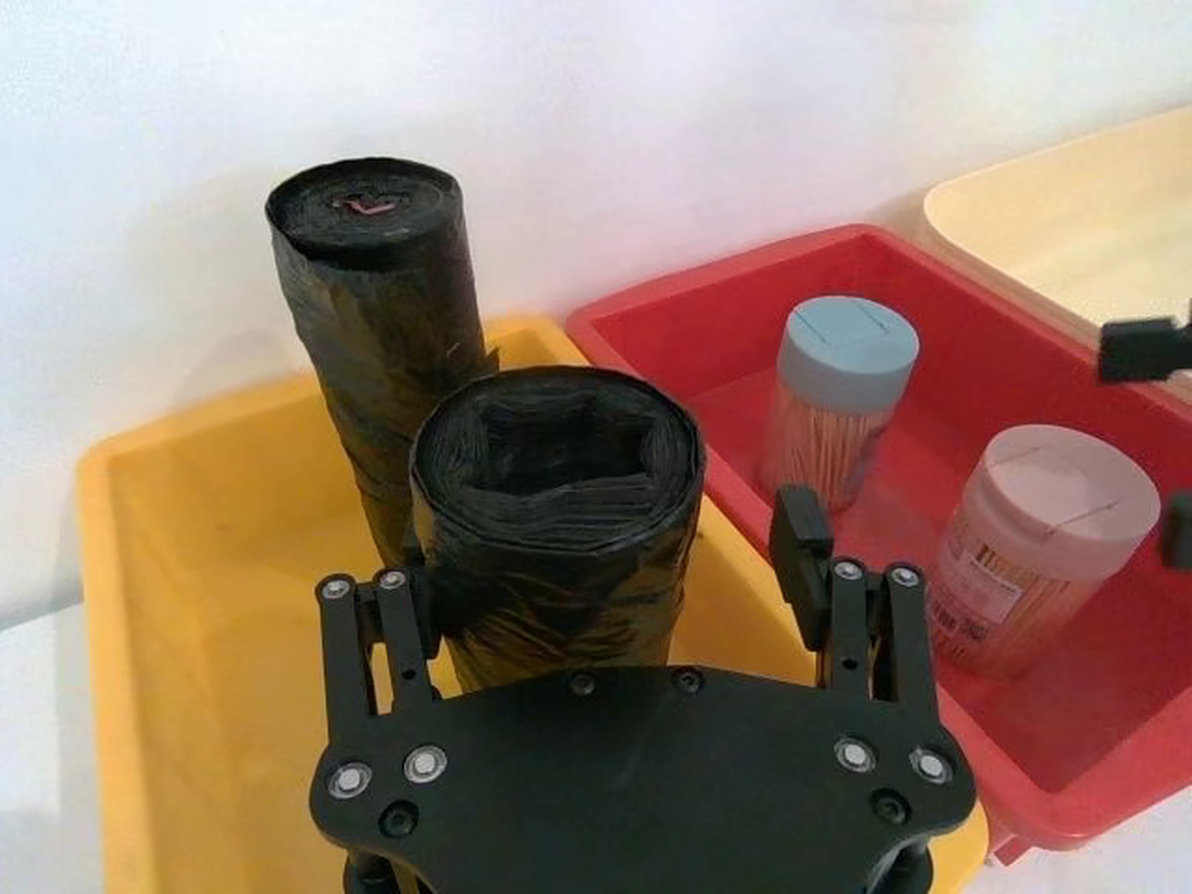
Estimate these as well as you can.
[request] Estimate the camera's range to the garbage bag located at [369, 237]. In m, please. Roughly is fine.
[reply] 0.17 m
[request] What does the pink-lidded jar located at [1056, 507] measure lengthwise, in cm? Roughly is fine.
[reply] 9 cm
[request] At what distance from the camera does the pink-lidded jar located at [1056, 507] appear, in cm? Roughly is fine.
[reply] 22 cm
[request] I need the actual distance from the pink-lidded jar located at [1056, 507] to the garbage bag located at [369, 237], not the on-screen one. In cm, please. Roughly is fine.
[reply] 21 cm
